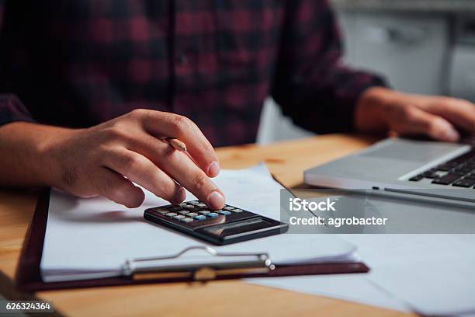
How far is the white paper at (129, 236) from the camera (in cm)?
48.5
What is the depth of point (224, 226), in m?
0.51
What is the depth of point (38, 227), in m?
0.43
